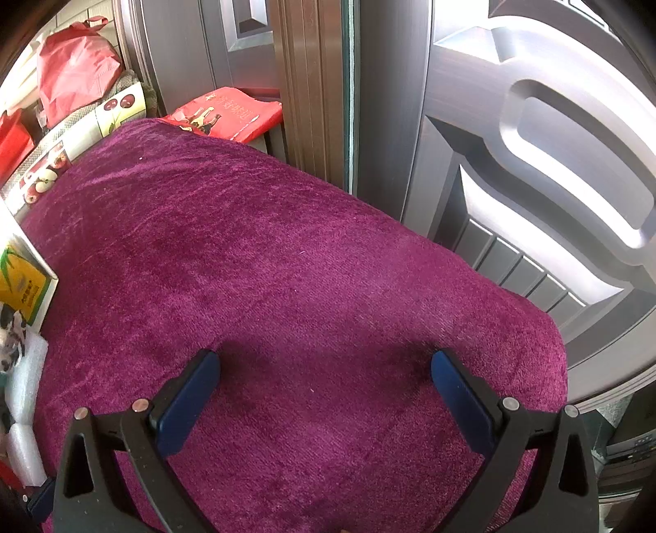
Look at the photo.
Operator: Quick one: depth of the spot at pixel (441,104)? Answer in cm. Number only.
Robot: 27.5
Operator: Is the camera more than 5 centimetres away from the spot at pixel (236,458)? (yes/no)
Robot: yes
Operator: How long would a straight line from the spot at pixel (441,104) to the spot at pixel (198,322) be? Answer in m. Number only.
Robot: 0.394
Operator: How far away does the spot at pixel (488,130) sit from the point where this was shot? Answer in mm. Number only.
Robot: 254
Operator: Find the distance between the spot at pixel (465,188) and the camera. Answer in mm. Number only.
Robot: 351
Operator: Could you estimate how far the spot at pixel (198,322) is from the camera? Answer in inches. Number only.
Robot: 4.5
